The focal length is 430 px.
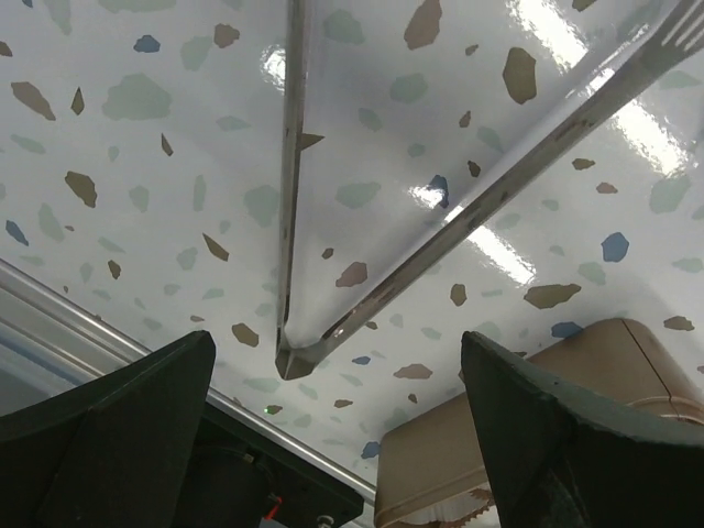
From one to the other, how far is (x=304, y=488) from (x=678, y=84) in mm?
328

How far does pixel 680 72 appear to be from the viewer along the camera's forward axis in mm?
158

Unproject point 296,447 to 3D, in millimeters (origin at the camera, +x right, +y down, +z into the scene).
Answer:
(-45, 128, 305)

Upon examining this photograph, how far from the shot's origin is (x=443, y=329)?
0.234 m

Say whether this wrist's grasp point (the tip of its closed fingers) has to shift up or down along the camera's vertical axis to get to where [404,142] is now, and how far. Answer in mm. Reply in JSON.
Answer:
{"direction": "up", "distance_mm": 78}

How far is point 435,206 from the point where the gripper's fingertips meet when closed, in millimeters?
84

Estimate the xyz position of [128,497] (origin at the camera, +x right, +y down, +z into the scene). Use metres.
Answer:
(-0.050, 0.050, 0.092)

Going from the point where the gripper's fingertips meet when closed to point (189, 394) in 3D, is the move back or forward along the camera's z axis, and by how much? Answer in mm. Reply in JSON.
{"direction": "back", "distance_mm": 22}

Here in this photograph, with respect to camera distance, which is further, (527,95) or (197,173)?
(197,173)

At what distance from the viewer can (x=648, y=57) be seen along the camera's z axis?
0.157 metres

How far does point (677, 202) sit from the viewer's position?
0.600ft

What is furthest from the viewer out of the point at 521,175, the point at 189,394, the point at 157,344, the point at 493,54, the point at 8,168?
the point at 157,344

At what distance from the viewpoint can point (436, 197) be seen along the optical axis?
196mm

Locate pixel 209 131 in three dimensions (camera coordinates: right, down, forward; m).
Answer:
(-0.068, -0.061, 0.192)

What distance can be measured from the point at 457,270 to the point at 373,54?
0.347 ft

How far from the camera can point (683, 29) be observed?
151 mm

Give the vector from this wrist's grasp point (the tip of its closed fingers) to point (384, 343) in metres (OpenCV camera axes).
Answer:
(0.023, 0.019, 0.096)

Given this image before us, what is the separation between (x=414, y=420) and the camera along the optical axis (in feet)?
0.896

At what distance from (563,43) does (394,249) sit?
10.9 centimetres

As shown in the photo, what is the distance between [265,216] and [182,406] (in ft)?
0.366

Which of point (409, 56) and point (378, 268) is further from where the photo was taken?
point (378, 268)

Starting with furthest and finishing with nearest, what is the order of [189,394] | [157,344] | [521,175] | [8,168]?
[157,344], [8,168], [521,175], [189,394]

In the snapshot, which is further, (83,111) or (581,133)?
(83,111)

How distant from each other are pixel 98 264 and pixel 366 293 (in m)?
0.153

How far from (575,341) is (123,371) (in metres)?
0.207

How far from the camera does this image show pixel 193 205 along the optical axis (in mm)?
213

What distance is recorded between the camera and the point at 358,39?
0.544 feet
